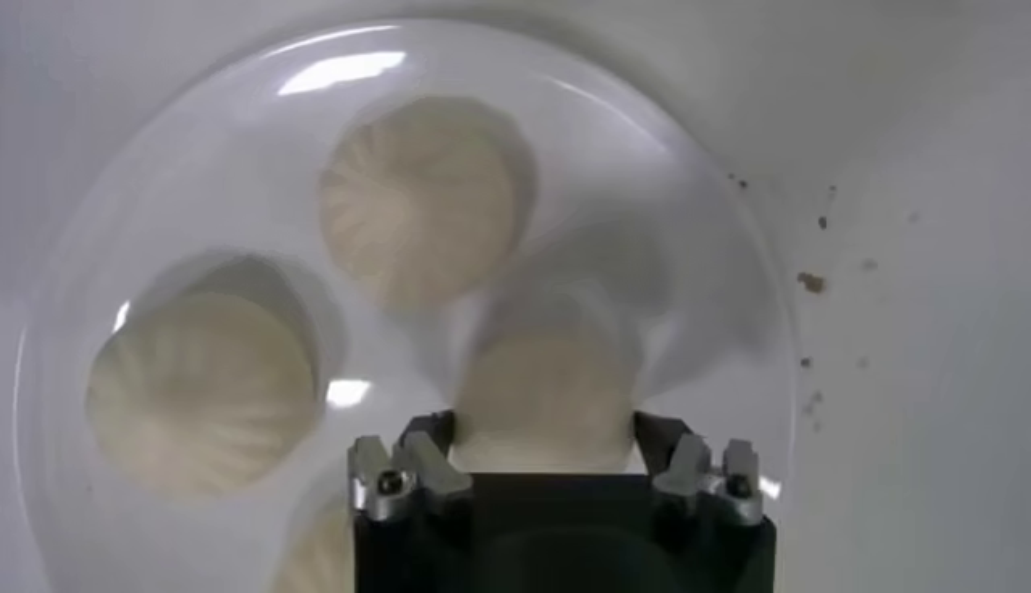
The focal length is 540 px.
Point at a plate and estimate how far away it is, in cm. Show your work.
Position in the image: (638, 229)
Edge pixels: (20, 349), (762, 242)
Apparent size = √((762 - 20)² + (349 - 242)²) = 750 px
True size ≈ 32.5 cm
Distance = focal length · true size / apparent size = 540 · 32.5 / 750 = 23.4 cm
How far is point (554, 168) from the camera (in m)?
0.237
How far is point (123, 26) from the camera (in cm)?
23.0
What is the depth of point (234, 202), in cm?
22.5
